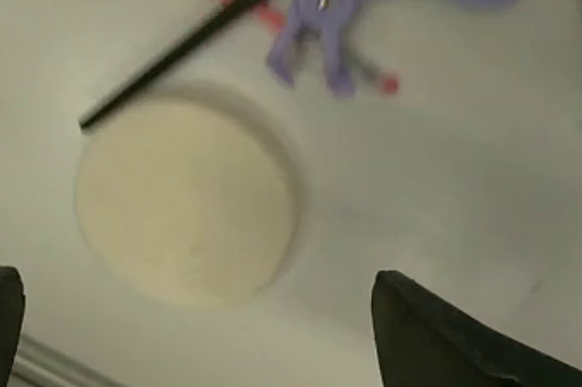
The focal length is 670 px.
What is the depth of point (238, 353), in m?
0.292
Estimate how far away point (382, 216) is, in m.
0.251
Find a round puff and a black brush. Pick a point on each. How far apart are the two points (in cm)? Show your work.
Round puff: at (185, 202), depth: about 25.7 cm
Black brush: at (173, 53), depth: about 23.8 cm
Offset across the image: about 5.3 cm
Depth offset = 25.7 - 23.8 = 1.9 cm
Total distance = sqrt(offset across the image^2 + depth offset^2) = sqrt(5.3^2 + 1.9^2) = 5.6 cm
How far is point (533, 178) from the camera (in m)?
0.232
